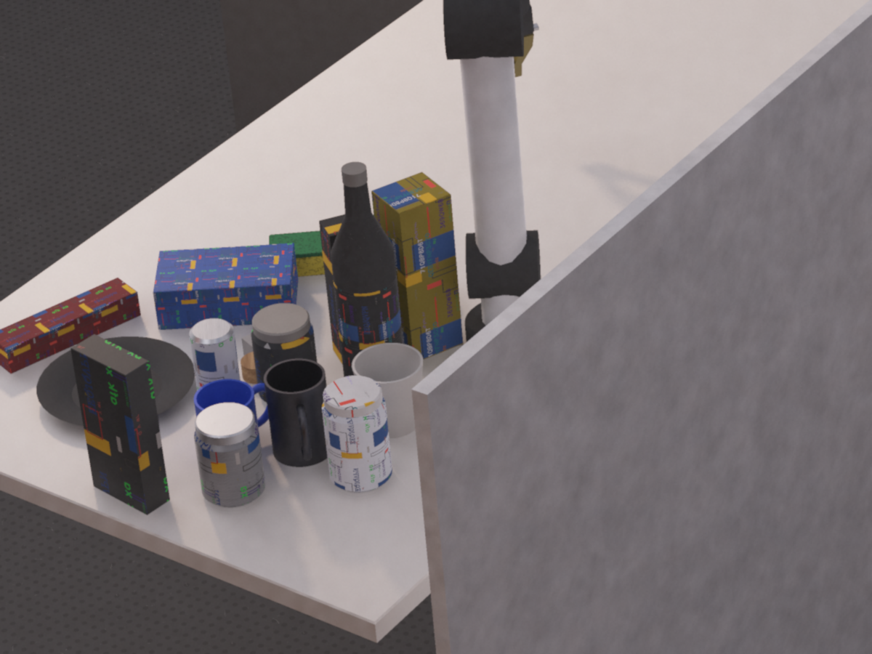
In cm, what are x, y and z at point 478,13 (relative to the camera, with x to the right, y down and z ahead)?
(4.8, -35.6, 351.2)

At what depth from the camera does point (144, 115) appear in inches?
233.38

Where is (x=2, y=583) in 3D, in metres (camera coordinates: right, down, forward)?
(-0.663, 0.392, 4.738)

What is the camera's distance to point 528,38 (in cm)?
415.5

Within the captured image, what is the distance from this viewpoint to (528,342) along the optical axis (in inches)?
129.28

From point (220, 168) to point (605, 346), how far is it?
0.985 metres

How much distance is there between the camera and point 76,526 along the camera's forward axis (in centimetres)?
484.6

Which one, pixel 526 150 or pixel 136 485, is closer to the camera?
pixel 136 485

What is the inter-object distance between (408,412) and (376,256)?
18.8cm

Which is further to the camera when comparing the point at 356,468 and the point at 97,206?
the point at 97,206

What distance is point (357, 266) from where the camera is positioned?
366.1cm

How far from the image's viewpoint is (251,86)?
17.566 feet

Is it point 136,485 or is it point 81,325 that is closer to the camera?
point 136,485

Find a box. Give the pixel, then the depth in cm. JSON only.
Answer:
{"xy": [222, 283], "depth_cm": 389.4}

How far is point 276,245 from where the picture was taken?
12.993 feet

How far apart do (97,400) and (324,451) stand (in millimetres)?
284

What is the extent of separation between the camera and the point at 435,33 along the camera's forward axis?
14.861ft

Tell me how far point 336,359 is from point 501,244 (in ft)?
0.889
